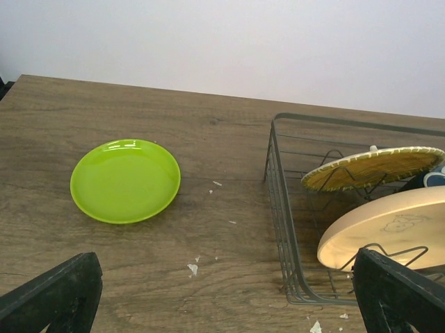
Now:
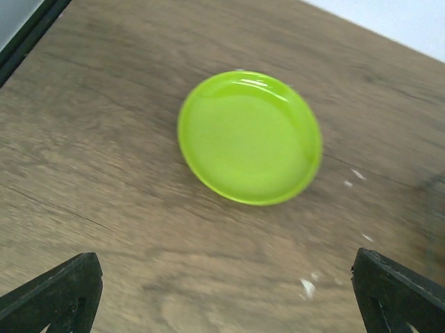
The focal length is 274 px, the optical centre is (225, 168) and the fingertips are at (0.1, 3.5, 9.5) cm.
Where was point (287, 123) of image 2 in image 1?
[155, 164]
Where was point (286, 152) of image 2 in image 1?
[157, 183]
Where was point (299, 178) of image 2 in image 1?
[169, 195]
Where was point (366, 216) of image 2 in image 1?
[229, 209]
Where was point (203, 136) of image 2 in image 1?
[92, 190]
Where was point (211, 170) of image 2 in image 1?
[102, 210]
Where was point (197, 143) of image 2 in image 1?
[87, 195]
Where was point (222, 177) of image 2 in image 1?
[111, 213]
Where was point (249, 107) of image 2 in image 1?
[124, 162]
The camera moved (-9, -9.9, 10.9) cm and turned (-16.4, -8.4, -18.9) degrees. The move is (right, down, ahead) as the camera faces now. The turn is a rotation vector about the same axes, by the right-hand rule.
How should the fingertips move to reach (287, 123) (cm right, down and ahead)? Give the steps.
Same point in image 1: (155, 164)
Lens distortion: small
Without the rotation = (155, 164) rotated by (16.4, 8.4, 18.9) degrees = (212, 68)
Disparity in x = 212 − 287 = -75 px
Pixels from centre = 212 − 225 = -13 px
Depth = (focal length × move right − pixels from centre × move ahead) ÷ disparity = (274 × (-9) − (-13) × 10.9) ÷ (-75) = (-2466 − (-141.7)) ÷ (-75) = -2324.3 ÷ (-75) = 31.0 cm
Right of the camera = (x − centre x) × depth ÷ focal length = (287 − 225) × 31.0 ÷ 274 = 7.0 cm
Down from the camera = (y − centre y) × depth ÷ focal length = (123 − 168) × 31.0 ÷ 274 = -5.1 cm
Offset = (right, down, depth) − fingertips = (7.0, -5.1, 31.0) − (0.1, 3.5, 9.5) = (6.9, -8.6, 21.5) cm
If I closed now, would that point be between the fingertips? no
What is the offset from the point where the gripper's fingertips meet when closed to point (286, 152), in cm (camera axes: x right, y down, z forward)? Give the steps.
Same point in image 1: (157, 183)
Lens distortion: small
Without the rotation = (157, 183) rotated by (16.4, 8.4, 18.9) degrees = (208, 89)
Disparity in x = 208 − 286 = -78 px
Pixels from centre = 208 − 225 = -17 px
Depth = (focal length × move right − pixels from centre × move ahead) ÷ disparity = (274 × (-9) − (-17) × 10.9) ÷ (-78) = (-2466 − (-185.3)) ÷ (-78) = -2280.7 ÷ (-78) = 29.2 cm
Right of the camera = (x − centre x) × depth ÷ focal length = (286 − 225) × 29.2 ÷ 274 = 6.5 cm
Down from the camera = (y − centre y) × depth ÷ focal length = (152 − 168) × 29.2 ÷ 274 = -1.7 cm
Offset = (right, down, depth) − fingertips = (6.5, -1.7, 29.2) − (0.1, 3.5, 9.5) = (6.4, -5.2, 19.7) cm
If I closed now, would that point be between the fingertips? no
